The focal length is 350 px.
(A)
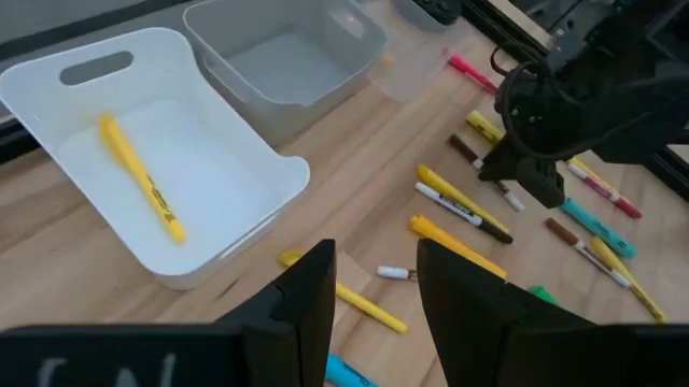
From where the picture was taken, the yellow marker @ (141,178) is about 0.301m away.
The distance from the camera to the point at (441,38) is 0.590m.
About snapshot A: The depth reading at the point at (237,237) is 0.243m.
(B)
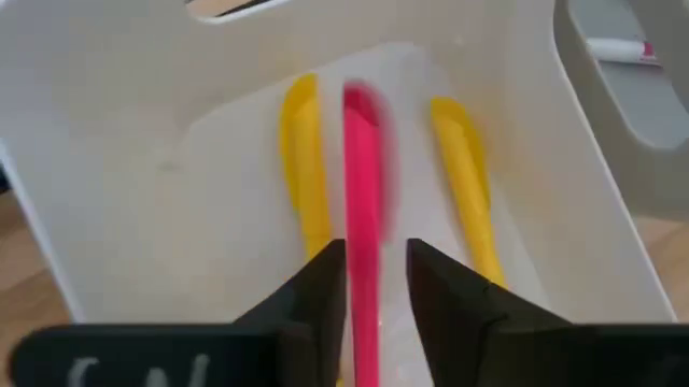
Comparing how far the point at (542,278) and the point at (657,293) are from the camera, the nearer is the point at (657,293).
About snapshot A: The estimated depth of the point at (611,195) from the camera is 0.541m.
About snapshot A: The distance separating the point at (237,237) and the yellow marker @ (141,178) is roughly 0.126m.
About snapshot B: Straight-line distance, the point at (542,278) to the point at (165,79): 0.161m.
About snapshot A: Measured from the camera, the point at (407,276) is 0.353m away.
